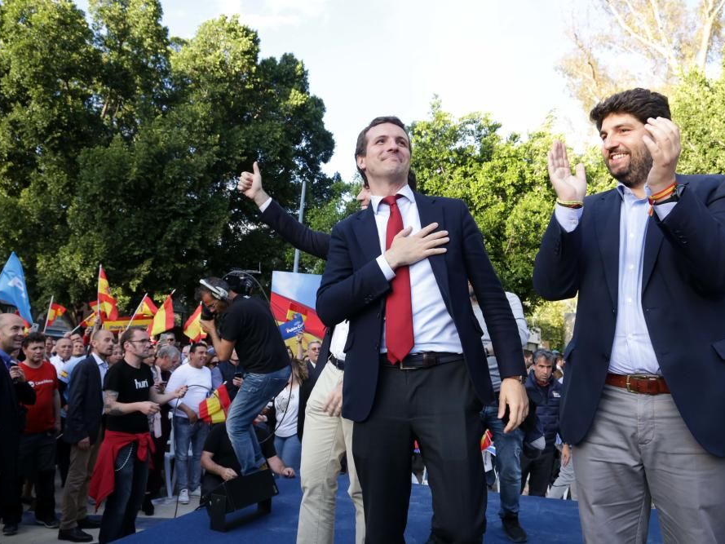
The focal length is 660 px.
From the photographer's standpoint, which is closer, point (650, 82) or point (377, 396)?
point (377, 396)

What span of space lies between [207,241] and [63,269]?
5.00 m

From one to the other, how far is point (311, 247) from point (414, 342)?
1712 mm

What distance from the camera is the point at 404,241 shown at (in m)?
2.54

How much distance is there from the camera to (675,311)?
224cm

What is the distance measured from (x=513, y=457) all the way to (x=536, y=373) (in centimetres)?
384

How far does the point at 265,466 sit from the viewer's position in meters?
6.33

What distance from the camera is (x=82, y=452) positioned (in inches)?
272

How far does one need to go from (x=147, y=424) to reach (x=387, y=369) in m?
4.42

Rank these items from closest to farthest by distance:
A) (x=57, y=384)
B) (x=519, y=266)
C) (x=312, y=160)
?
(x=57, y=384)
(x=519, y=266)
(x=312, y=160)

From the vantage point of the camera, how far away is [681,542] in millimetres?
2210

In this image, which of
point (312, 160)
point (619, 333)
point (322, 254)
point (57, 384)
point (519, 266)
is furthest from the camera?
point (312, 160)

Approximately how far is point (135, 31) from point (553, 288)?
84.5ft

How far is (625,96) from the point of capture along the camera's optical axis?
2.42 m

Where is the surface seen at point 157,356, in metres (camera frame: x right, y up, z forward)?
(-3.36, -1.38, 10.86)

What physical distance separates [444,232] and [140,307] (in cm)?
1336

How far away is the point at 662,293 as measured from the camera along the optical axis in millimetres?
2280

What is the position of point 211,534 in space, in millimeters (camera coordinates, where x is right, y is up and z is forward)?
(-1122, -1953, 4930)

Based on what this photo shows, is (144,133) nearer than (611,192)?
No

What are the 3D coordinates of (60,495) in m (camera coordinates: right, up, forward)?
(-4.27, -3.16, 9.37)

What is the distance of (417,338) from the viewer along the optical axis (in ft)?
8.27

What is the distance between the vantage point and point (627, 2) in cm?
2490

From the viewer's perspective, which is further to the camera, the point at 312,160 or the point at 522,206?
the point at 312,160
